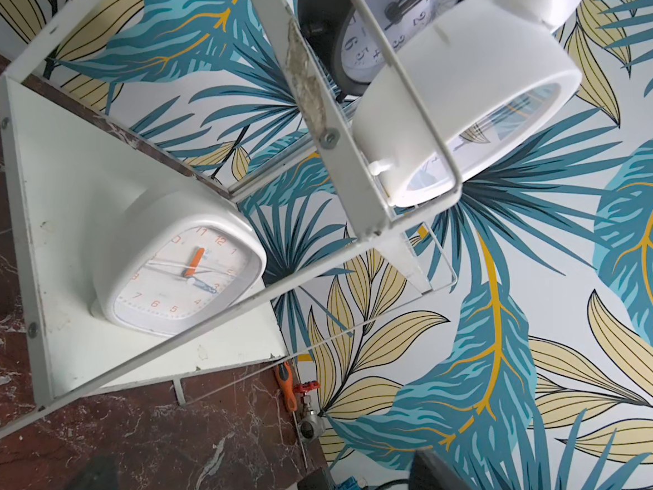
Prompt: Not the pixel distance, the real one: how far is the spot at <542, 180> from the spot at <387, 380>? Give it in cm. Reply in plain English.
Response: Straight-line distance, the spot at <542, 180> to the spot at <387, 380>: 47.6 cm.

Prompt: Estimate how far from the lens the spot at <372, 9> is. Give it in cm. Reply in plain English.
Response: The range from the camera to the spot at <372, 9> is 20.7 cm.

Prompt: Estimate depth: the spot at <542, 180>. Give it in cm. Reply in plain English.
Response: The camera is separated from the spot at <542, 180> by 80.1 cm.

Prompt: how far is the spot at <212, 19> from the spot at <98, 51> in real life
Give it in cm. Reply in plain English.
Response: The spot at <98, 51> and the spot at <212, 19> are 18.3 cm apart.

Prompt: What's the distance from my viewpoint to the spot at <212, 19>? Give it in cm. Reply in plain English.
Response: Seen from the camera, the spot at <212, 19> lies at a depth of 58.2 cm.

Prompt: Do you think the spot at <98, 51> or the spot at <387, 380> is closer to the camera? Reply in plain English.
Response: Of the spot at <98, 51> and the spot at <387, 380>, the one in front from the camera's view is the spot at <98, 51>.

